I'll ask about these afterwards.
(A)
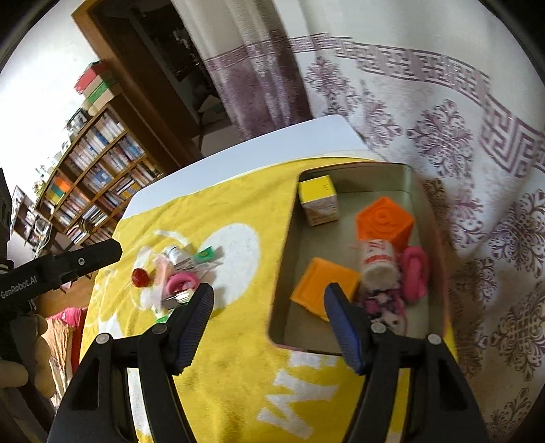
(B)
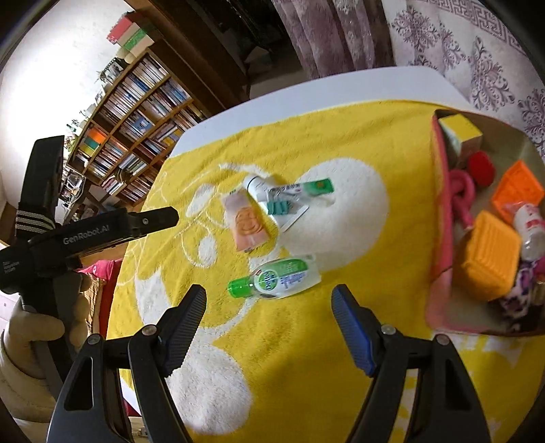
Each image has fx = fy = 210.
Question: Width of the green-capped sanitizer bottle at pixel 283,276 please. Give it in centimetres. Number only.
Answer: 4

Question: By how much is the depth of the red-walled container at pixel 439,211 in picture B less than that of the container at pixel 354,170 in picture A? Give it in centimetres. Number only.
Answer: 13

